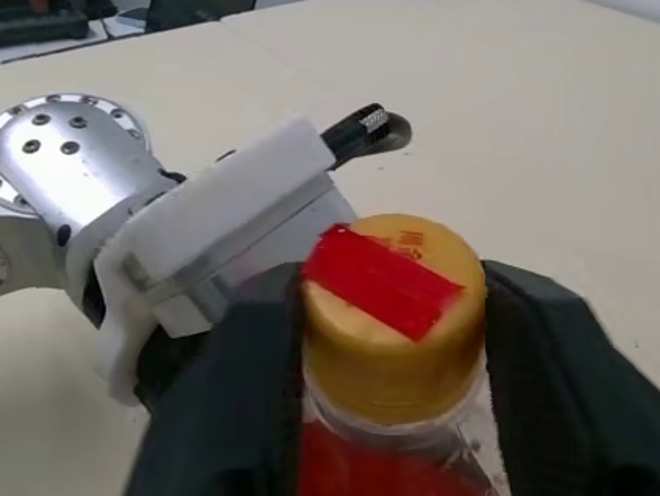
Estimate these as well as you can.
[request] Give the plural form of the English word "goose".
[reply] The plural of "goose" is "geese".
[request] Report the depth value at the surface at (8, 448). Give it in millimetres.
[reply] about 266 mm
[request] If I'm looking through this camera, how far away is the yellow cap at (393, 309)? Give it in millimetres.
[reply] about 87 mm
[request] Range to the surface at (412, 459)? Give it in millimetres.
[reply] about 102 mm
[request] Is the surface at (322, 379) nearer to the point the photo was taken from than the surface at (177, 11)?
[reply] yes
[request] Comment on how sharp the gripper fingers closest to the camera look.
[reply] The dark fingers in the foreground look blurry and out of focus.
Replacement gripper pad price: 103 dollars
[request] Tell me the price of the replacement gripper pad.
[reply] 103 dollars
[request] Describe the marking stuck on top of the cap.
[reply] A strip of red tape runs across the top of it.
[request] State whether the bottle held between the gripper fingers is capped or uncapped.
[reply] Capped
